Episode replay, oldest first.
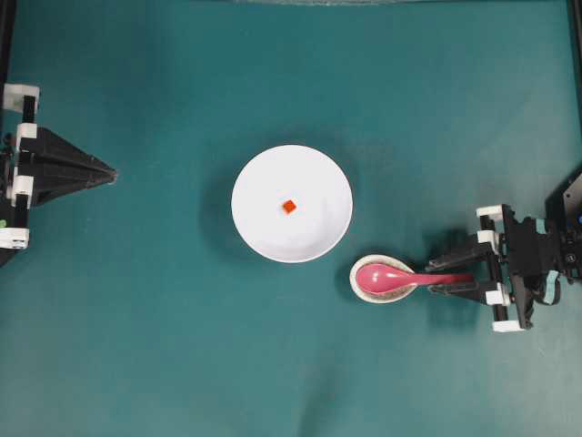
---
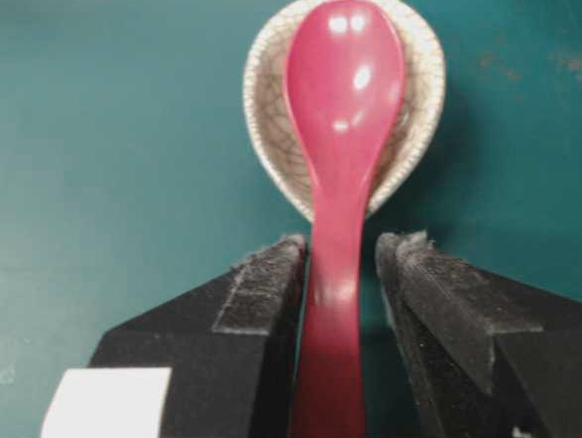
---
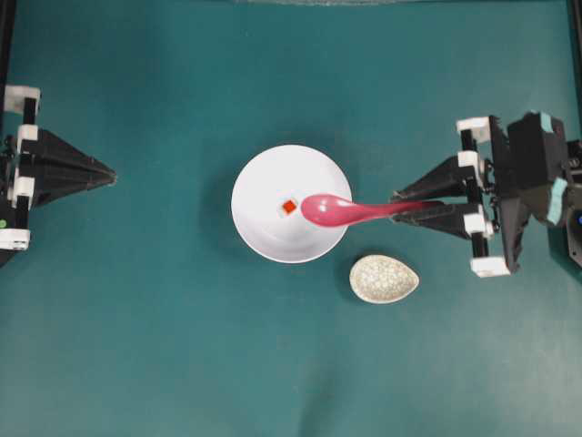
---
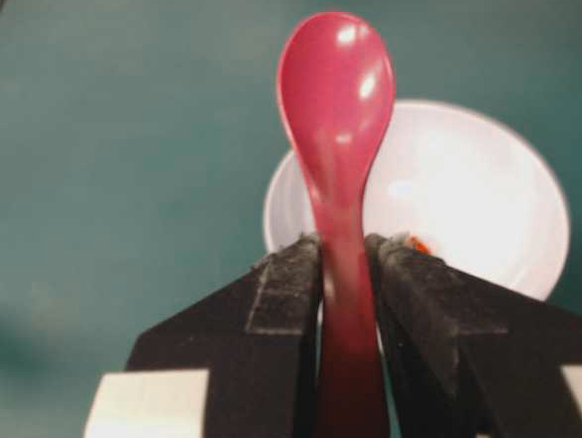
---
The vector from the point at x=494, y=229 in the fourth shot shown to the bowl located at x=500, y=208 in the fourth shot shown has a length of 13 millimetres.
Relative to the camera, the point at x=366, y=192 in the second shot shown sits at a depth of 184 millimetres.
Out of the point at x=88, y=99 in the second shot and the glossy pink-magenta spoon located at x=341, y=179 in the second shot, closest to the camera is the glossy pink-magenta spoon located at x=341, y=179 in the second shot.
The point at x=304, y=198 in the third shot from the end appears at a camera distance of 189 millimetres.
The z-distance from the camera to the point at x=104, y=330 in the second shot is 194 millimetres.
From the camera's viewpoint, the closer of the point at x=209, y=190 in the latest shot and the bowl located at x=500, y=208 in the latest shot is the bowl located at x=500, y=208 in the latest shot.
